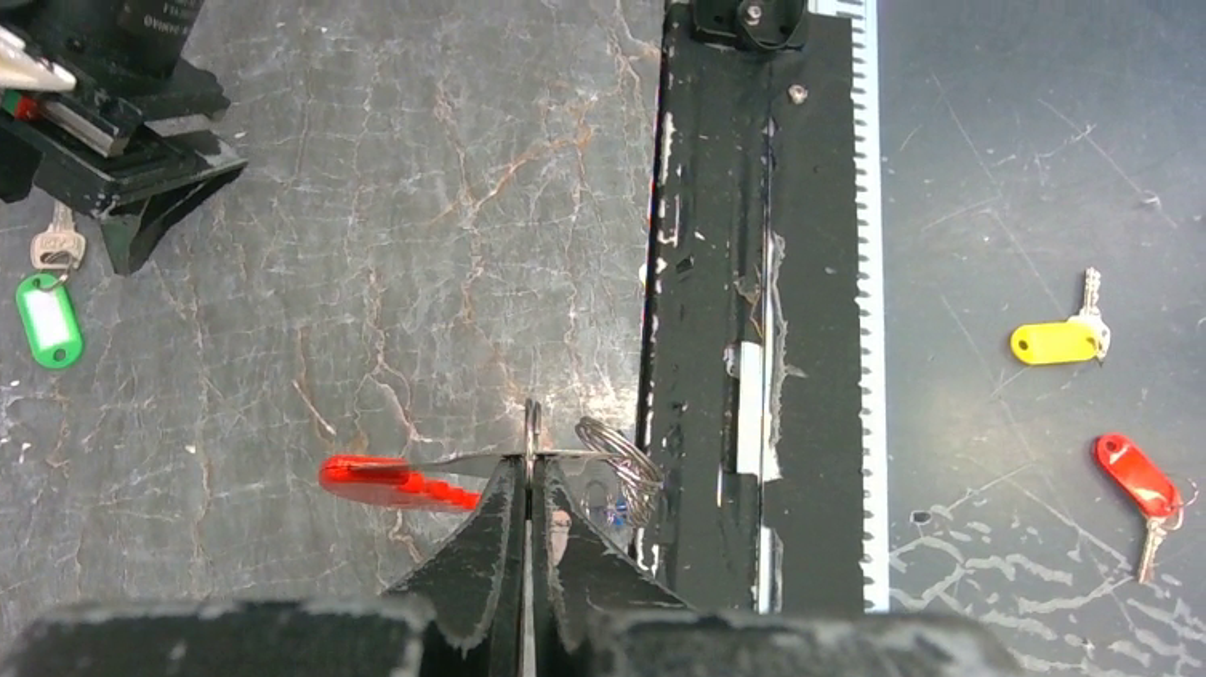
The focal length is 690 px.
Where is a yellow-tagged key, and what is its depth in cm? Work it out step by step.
Position in the image: (1048, 343)
Endpoints: (1011, 345), (1095, 339)
Apparent span = √((1095 − 1011)² + (345 − 339)²) = 84 px
Actual span ≈ 4.7 cm
Depth = focal length × actual span / apparent span = 690 × 4.7 / 84 = 38.6 cm
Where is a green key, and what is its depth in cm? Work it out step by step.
Position in the image: (44, 296)
Endpoints: (24, 329), (73, 313)
Apparent span = √((73 − 24)² + (329 − 313)²) = 52 px
Actual span ≈ 2.3 cm
Depth = focal length × actual span / apparent span = 690 × 2.3 / 52 = 30.5 cm
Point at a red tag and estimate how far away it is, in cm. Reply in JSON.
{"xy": [1133, 471], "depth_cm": 35.9}
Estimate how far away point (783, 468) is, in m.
0.348
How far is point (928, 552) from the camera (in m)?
0.345
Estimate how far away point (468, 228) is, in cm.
36.6
